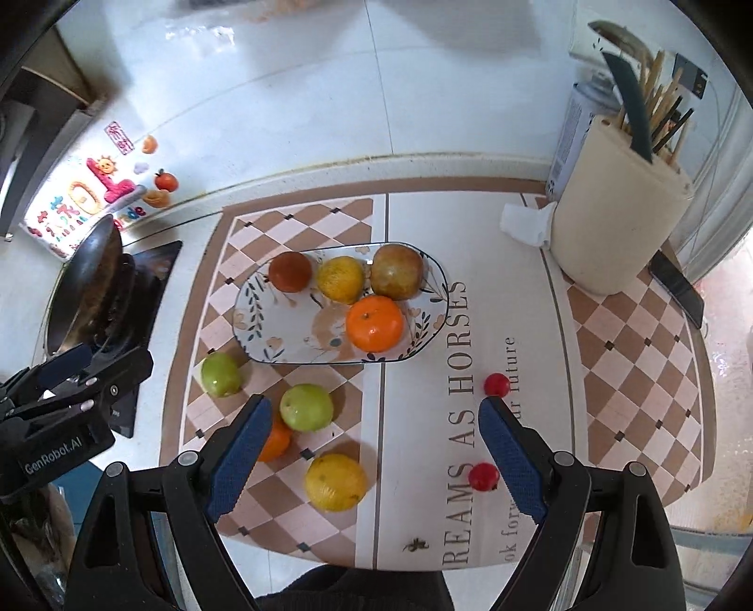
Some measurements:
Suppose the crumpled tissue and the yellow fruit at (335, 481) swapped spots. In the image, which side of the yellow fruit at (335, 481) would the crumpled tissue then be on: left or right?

left

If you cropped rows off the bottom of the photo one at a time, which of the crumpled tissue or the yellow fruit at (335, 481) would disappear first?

the yellow fruit

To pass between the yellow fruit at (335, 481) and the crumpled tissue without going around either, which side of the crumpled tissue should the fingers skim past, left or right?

left

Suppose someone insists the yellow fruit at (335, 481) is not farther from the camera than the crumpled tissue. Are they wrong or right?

right

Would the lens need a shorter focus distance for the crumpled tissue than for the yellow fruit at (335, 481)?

no

